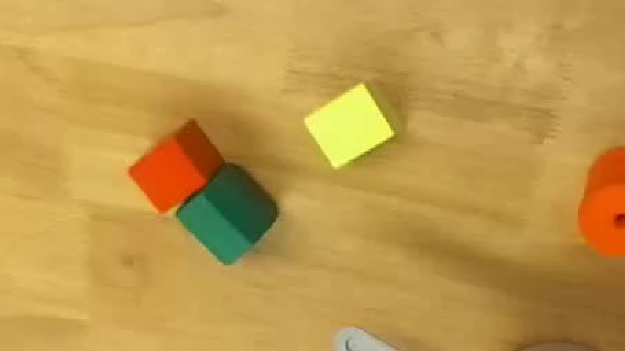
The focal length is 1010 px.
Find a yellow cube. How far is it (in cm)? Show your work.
Location: (350, 125)
Edge pixels: (316, 146), (381, 107)
Size in the image = √((381 - 316)² + (146 - 107)²) = 76 px
Real size ≈ 3.6 cm
Distance from the camera = focal length · real size / size in the image = 1010 · 3.6 / 76 = 47.8 cm
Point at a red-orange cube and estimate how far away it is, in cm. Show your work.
Location: (176, 165)
Edge pixels: (143, 194), (211, 141)
Size in the image = √((211 - 143)² + (194 - 141)²) = 86 px
Real size ≈ 4.4 cm
Distance from the camera = focal length · real size / size in the image = 1010 · 4.4 / 86 = 51.7 cm
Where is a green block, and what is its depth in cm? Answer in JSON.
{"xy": [228, 214], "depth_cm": 49.8}
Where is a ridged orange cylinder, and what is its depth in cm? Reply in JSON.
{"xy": [622, 202], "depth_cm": 45.2}
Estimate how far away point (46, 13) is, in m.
0.50
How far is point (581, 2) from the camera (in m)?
0.46
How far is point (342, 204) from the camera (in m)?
0.52
